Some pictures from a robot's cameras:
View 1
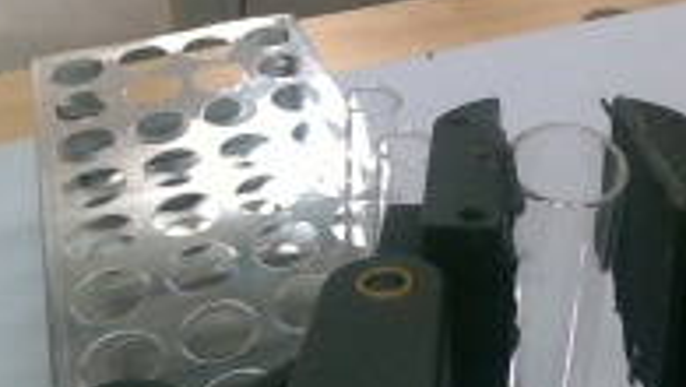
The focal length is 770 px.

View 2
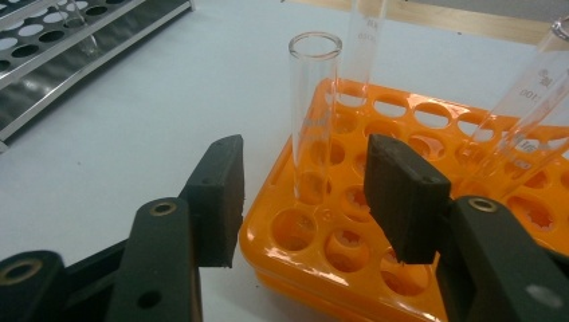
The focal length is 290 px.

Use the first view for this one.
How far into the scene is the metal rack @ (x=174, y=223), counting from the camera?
9.3 inches.
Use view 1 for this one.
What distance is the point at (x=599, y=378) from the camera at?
10.5 inches.
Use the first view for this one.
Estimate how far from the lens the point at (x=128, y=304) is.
8.5 inches.
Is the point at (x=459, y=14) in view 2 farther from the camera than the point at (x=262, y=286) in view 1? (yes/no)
Yes.
